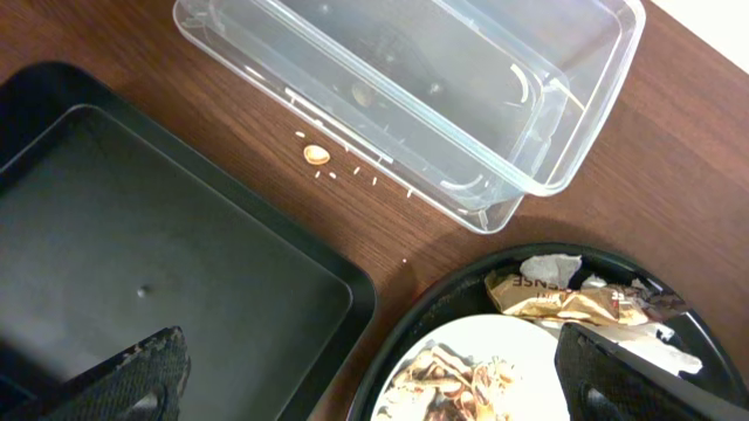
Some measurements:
1. What lateral offset do the fingertips have to make up to be aligned with the shallow black tray at (176, 234)?
My estimate is 14.3 centimetres left.
2. Forward gap along the tool axis between gripper tips and the shallow black tray at (176, 234)?
I'd say 16.6 centimetres.
